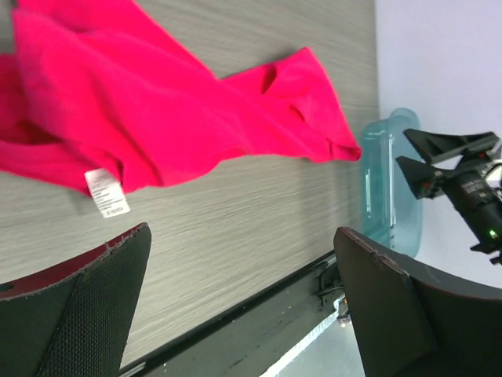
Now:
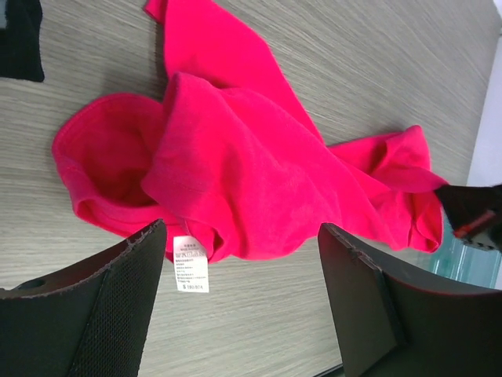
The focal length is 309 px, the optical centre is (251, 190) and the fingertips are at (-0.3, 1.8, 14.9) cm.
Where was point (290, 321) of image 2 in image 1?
[233, 239]
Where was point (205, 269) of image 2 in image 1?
[121, 192]
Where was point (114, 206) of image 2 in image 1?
[9, 146]
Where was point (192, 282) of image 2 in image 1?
[113, 206]
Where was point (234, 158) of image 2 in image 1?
[104, 88]
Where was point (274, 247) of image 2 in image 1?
[188, 171]
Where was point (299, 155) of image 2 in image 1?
[183, 86]
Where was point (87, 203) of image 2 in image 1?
out of view
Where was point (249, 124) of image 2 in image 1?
[117, 60]
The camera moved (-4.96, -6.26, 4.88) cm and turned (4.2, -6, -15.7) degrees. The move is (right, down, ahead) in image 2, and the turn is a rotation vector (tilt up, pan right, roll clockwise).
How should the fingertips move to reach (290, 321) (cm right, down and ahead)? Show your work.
Same point in image 1: (233, 239)
Lens distortion: small
With the camera's turn undone = (233, 239) rotated by (-4.2, 6, 15.7) degrees = (249, 260)
Shift in y = 260 - 321 = -61 px
Pixels from centre = 260 - 190 = 70 px
Depth = (focal length * move down - pixels from centre * move ahead) / shift = (309 * (-6.26) - 70 * 4.88) / (-61) = (-1934.34 - 341.6) / (-61) = -2275.94 / (-61) = 37.3 cm
Right of the camera = (x - centre x) * depth / focal length = (290 - 251) * 37.3 / 309 = 4.7 cm
Down from the camera = (y - centre y) * depth / focal length = (321 - 190) * 37.3 / 309 = 15.8 cm
From the fingertips = (right, down, depth) - fingertips = (4.7, 15.8, 37.3) - (-0.3, 1.8, 14.9) = (5.0, 14.0, 22.4) cm
Between the fingers? no
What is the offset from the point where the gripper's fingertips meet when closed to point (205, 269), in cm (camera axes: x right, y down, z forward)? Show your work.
Same point in image 1: (121, 192)
Lens distortion: small
With the camera's turn undone = (121, 192) rotated by (-4.2, 6, 15.7) degrees = (158, 184)
Shift in y = 184 - 269 = -85 px
Pixels from centre = 184 - 190 = -6 px
Depth = (focal length * move down - pixels from centre * move ahead) / shift = (309 * (-6.26) - (-6) * 4.88) / (-85) = (-1934.34 - (-29.28)) / (-85) = -1905.06 / (-85) = 22.4 cm
Right of the camera = (x - centre x) * depth / focal length = (205 - 251) * 22.4 / 309 = -3.3 cm
Down from the camera = (y - centre y) * depth / focal length = (269 - 190) * 22.4 / 309 = 5.7 cm
From the fingertips = (right, down, depth) - fingertips = (-3.3, 5.7, 22.4) - (-0.3, 1.8, 14.9) = (-3.0, 3.9, 7.5) cm
Between the fingers? no
